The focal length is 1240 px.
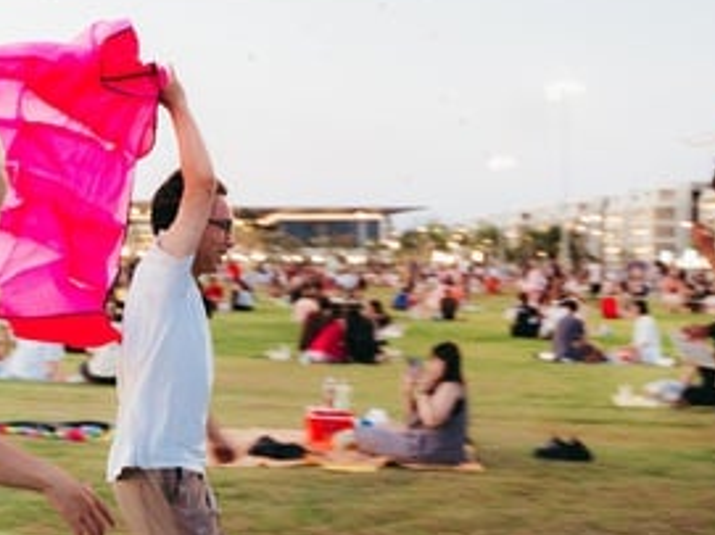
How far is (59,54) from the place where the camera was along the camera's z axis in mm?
4416

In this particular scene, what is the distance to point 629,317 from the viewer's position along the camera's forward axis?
1522 inches

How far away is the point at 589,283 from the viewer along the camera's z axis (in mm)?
51129

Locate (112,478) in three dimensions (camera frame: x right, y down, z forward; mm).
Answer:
(-809, 697, 4033)

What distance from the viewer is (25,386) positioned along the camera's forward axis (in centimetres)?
1628

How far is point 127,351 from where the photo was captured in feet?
13.3

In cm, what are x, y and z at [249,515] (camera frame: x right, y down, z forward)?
(-76, 173, 865)

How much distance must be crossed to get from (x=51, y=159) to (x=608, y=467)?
7775mm

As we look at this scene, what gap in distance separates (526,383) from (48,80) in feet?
49.7

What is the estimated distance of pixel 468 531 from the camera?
8451mm

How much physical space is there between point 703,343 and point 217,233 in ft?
45.1

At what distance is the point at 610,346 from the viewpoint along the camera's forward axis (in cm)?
2684

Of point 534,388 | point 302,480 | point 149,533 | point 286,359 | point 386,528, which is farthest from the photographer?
point 286,359

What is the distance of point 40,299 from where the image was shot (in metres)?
4.59

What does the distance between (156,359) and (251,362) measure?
17.2 meters

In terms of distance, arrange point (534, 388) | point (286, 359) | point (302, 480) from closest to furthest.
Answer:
point (302, 480) → point (534, 388) → point (286, 359)

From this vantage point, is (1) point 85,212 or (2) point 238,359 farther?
(2) point 238,359

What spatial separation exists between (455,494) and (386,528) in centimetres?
144

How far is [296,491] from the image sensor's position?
9.56 meters

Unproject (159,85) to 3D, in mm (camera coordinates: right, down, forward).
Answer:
(-714, -657, 4411)

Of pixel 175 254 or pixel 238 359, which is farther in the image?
pixel 238 359

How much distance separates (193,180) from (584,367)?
17952 millimetres

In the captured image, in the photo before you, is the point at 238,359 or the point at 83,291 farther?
the point at 238,359
